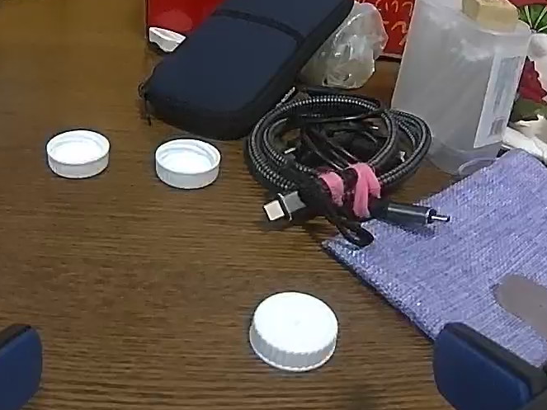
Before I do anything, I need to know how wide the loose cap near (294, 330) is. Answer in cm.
2.9 cm
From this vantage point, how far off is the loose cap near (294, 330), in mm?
200 mm
